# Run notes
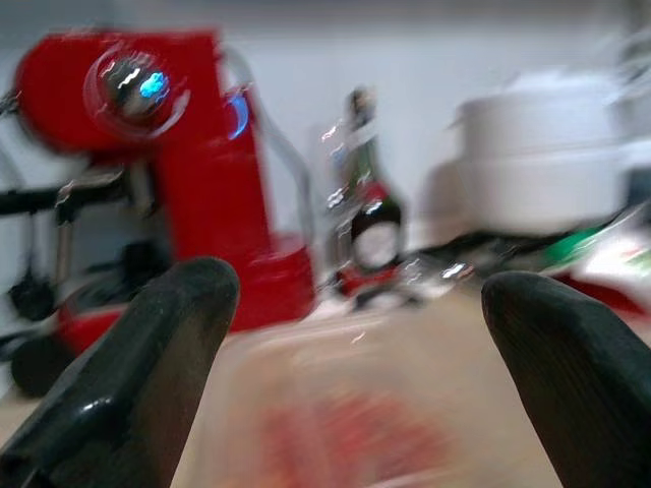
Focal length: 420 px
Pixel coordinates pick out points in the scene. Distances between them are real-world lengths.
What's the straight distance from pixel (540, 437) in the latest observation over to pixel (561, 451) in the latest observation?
0.007m
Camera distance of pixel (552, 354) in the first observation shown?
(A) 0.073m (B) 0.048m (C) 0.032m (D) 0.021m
A
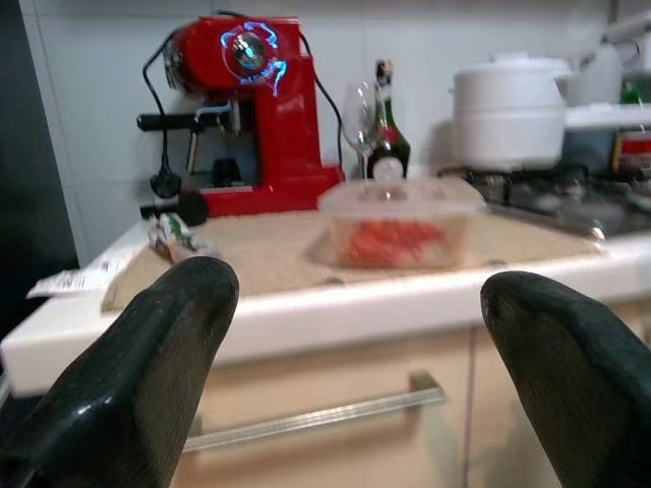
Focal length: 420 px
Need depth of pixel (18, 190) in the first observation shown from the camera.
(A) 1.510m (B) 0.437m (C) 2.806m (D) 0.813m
B
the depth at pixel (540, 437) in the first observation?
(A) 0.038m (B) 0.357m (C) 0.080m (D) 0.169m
C
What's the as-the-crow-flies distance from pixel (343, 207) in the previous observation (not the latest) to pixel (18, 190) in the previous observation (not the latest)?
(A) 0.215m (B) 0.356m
B
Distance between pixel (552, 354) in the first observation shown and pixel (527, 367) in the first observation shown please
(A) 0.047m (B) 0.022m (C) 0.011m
C
